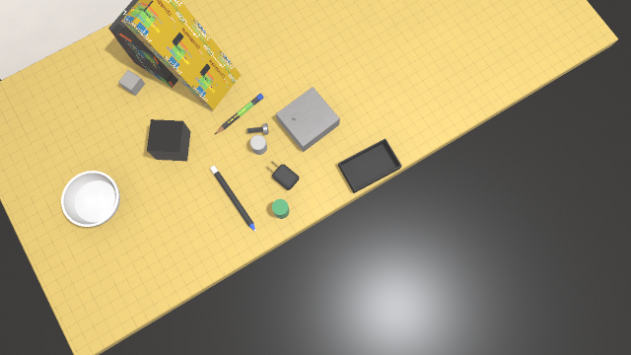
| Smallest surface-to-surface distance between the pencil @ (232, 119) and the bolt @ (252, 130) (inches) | 1.0 |
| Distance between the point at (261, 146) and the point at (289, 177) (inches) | 2.7 |
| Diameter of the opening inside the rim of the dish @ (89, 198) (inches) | 3.4 |
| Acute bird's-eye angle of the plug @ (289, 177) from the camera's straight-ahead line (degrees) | 50 |
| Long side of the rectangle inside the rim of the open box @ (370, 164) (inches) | 3.4 |
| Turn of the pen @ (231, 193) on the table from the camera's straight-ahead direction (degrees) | 35 |
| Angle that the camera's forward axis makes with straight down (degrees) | 14 |
